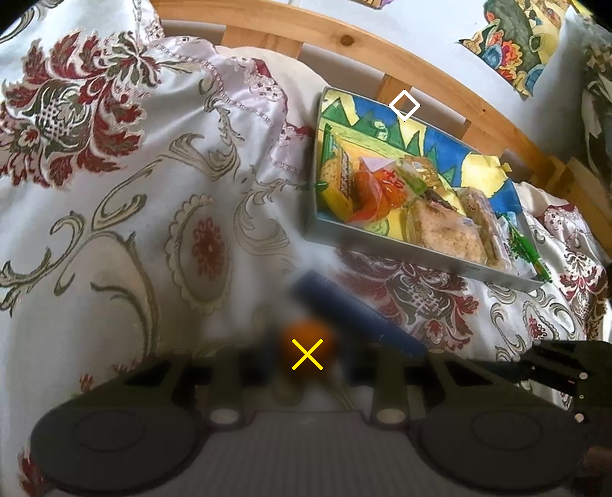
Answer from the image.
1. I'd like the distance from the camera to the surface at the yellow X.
13.8 cm.
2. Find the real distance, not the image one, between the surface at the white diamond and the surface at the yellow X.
44.0 cm.
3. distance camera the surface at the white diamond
40.2 cm.
